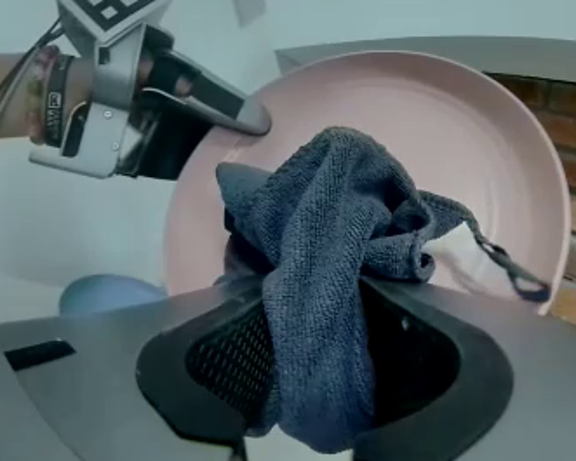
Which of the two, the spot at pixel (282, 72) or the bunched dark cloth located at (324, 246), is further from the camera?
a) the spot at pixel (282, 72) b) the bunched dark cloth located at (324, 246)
a)
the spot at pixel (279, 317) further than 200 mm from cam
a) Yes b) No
b)
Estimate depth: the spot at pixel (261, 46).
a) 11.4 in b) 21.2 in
b)
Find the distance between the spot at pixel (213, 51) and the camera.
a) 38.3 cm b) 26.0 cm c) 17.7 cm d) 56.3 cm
d)
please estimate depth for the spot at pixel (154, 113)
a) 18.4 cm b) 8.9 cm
a)
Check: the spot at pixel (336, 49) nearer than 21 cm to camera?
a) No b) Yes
a)
